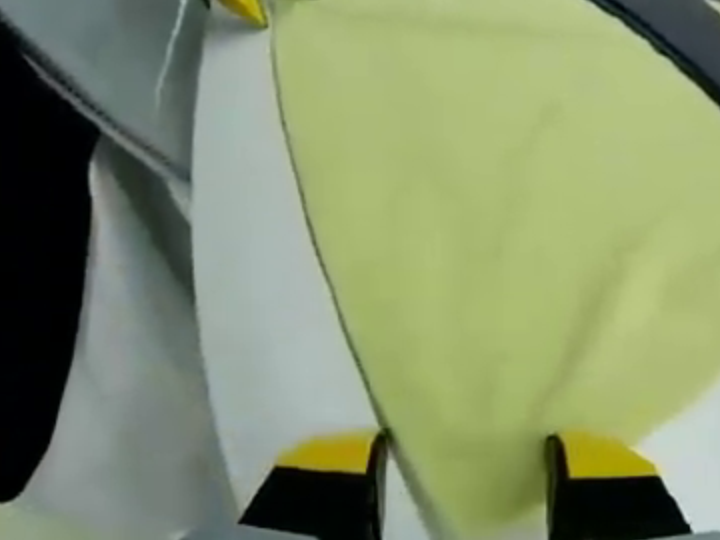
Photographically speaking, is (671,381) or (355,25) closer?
(671,381)

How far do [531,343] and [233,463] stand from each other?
10.8cm

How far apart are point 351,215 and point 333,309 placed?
0.040 metres

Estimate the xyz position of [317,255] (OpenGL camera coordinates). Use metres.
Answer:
(-0.017, 0.006, -0.163)

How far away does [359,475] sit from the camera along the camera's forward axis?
0.091 metres

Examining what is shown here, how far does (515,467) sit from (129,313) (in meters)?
0.166

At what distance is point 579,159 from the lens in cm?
16.1

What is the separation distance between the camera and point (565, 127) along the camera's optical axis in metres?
0.172

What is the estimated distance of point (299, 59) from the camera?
0.765ft

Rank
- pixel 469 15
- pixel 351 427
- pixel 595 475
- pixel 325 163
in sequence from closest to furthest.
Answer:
pixel 595 475 → pixel 351 427 → pixel 325 163 → pixel 469 15

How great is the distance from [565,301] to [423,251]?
0.054m

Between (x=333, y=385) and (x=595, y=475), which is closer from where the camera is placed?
(x=595, y=475)

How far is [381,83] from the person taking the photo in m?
0.207

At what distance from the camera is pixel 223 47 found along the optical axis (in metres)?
0.263

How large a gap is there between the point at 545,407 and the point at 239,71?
247 millimetres

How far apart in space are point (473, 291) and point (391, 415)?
51 mm

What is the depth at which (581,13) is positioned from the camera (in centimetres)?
21.9

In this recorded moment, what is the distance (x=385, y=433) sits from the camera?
4.97 inches

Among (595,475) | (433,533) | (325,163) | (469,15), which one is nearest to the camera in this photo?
(595,475)

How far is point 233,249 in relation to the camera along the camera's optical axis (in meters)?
0.172

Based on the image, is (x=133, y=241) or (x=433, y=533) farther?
(x=133, y=241)

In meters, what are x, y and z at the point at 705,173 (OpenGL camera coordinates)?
(0.158, 0.044, -0.146)

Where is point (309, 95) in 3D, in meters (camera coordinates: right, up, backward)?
(-0.030, 0.092, -0.213)
